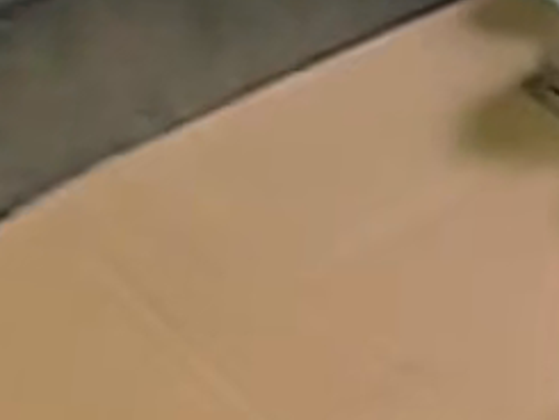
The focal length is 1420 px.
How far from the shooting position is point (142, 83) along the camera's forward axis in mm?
1021

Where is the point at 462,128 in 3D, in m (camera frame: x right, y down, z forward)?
(0.134, -0.060, 1.038)

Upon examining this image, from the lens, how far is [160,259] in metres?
0.988

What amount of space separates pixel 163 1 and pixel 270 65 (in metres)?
0.117

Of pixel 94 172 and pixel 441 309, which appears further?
pixel 94 172

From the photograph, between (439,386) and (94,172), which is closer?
(439,386)

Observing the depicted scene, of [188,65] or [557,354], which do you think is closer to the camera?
[557,354]

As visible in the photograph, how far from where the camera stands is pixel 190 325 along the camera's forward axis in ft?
3.147

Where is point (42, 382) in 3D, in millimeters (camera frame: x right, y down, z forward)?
(-154, 112, 958)

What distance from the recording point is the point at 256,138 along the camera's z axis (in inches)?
41.19

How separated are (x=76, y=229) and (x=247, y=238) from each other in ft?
0.388

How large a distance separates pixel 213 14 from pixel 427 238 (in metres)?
0.227

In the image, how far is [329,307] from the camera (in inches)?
37.36

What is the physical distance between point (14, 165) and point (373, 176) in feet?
0.811

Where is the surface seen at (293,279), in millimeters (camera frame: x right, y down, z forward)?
(10, 47, 967)

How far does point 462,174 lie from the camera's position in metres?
1.007

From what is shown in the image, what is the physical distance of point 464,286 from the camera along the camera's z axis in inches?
37.06

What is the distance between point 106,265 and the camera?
0.989m

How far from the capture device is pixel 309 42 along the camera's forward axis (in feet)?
3.626

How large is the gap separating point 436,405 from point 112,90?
13.01 inches

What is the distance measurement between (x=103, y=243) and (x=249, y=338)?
0.130m
